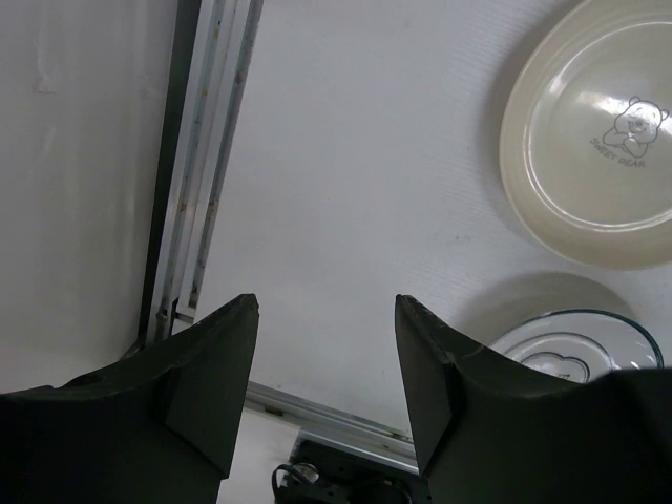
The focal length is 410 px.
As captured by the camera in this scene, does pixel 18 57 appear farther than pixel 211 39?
No

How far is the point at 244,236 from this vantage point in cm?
35.5

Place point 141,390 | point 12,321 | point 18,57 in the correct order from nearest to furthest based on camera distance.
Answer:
point 141,390 < point 18,57 < point 12,321

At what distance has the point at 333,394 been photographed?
0.409m

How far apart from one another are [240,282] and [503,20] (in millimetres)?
288

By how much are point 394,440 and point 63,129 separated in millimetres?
393

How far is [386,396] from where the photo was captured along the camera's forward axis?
40.3 cm

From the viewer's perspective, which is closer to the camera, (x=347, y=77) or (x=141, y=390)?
(x=141, y=390)

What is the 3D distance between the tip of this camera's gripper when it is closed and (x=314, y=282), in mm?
216

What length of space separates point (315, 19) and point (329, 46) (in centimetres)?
2.0

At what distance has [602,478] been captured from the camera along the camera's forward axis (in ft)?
0.119

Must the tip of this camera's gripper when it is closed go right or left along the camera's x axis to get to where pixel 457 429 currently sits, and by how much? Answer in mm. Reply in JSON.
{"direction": "right", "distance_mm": 26}

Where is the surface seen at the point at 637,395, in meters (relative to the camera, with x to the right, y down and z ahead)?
(0.024, 0.011, 0.032)

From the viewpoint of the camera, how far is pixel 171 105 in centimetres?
35.6

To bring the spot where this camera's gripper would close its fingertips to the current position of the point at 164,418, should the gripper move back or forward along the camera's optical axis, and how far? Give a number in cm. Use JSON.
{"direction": "back", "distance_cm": 7.5}

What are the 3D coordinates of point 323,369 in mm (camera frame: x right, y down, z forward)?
(-15, 108, 399)

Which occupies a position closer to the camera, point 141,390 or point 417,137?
point 141,390

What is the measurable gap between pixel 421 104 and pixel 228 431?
26.2cm

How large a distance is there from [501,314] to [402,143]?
170 millimetres

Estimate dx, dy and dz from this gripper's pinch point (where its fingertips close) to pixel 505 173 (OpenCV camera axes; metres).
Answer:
(0.123, -0.075, 0.138)

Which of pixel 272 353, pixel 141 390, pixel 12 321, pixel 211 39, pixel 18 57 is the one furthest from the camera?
pixel 272 353

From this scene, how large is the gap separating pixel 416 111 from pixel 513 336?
0.208 meters

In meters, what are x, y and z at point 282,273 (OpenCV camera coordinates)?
(-0.049, 0.014, 0.364)

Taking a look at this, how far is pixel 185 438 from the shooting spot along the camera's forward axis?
84 mm

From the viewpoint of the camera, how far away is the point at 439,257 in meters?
0.343

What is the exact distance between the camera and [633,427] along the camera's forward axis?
32 mm

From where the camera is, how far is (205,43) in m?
0.325
